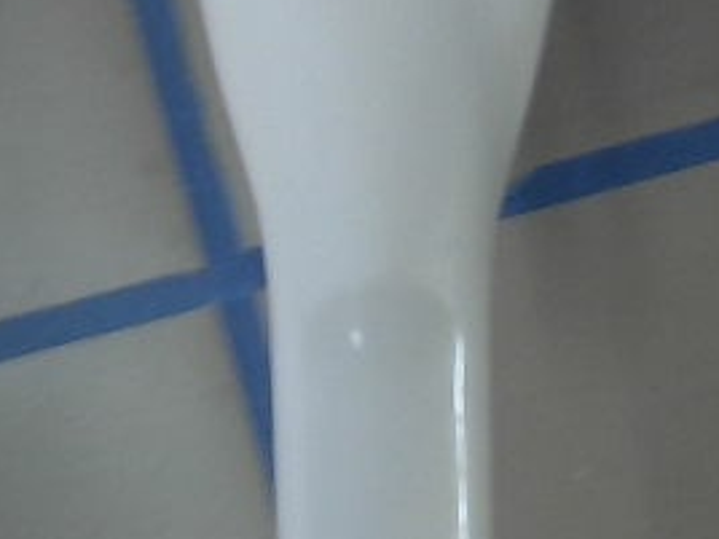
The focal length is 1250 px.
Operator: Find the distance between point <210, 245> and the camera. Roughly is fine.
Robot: 28 centimeters
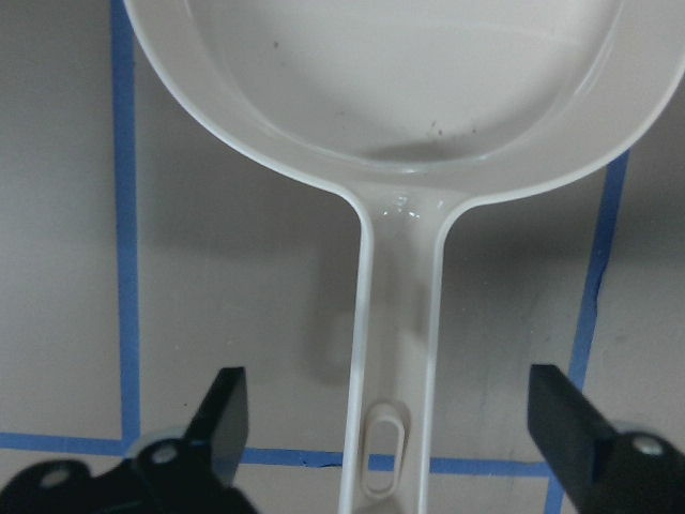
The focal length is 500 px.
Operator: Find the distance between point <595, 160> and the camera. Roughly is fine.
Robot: 18 centimeters
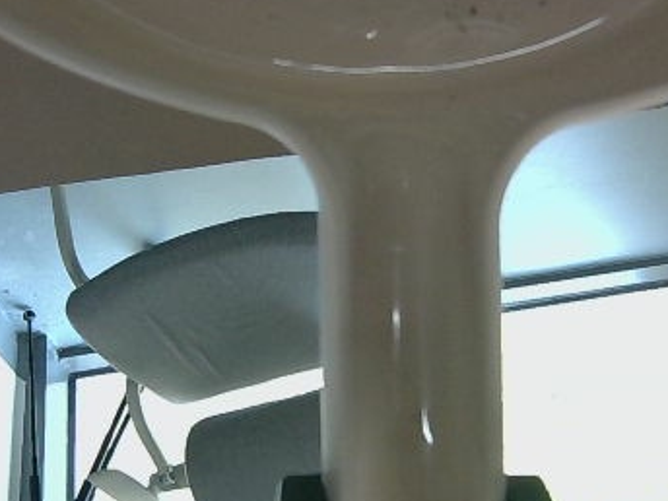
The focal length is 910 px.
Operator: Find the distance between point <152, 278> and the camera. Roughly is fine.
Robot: 135 centimeters
